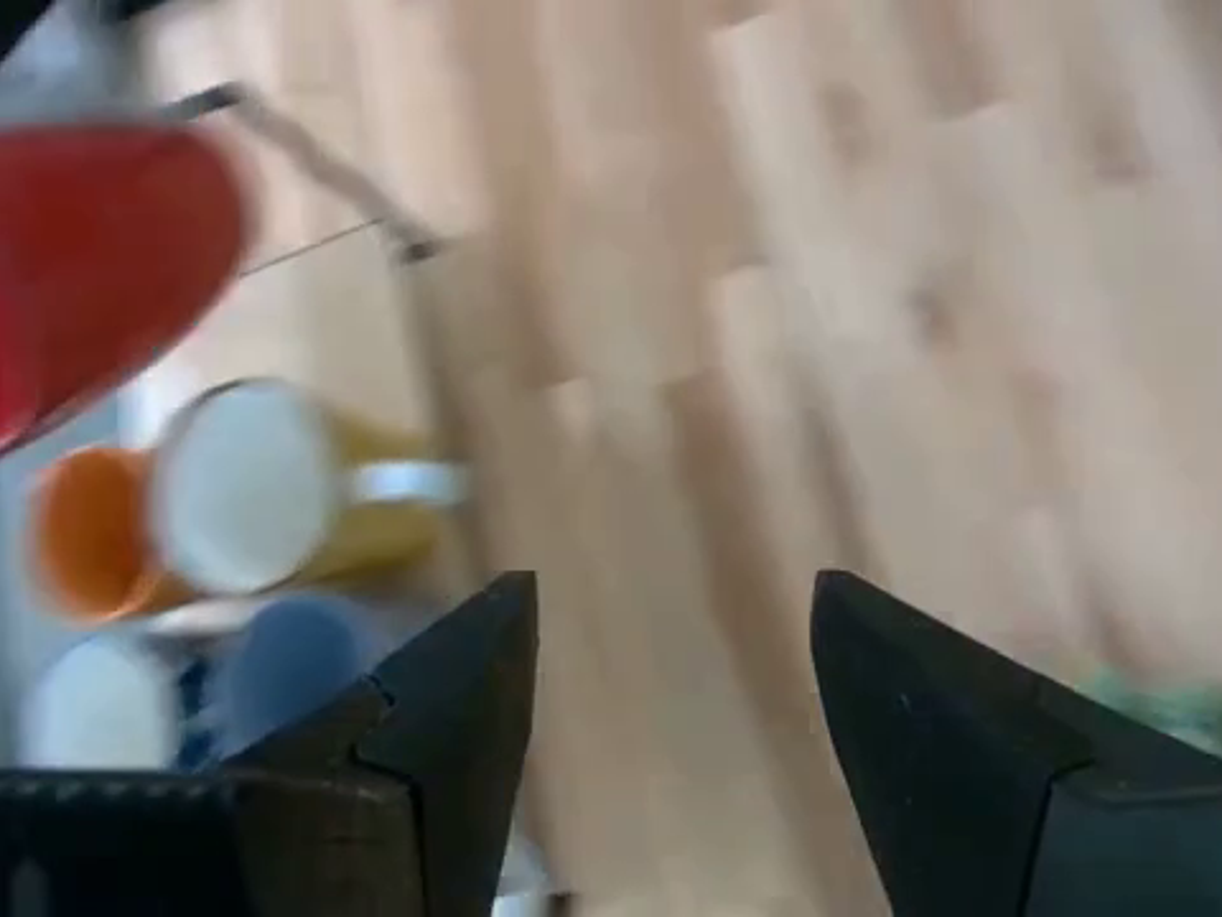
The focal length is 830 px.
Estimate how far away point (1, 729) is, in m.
1.69
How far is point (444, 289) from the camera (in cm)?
51.4
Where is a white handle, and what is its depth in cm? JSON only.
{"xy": [388, 482], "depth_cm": 34.0}
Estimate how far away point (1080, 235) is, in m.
0.41
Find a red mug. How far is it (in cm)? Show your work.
Position in the image: (14, 253)
Edges: (13, 445), (20, 124)
Size in the image = √((20 − 13)² + (445 − 124)²) = 321 px
True size ≈ 7.2 cm
Depth = focal length × true size / size in the image = 830 × 7.2 / 321 = 18.6 cm
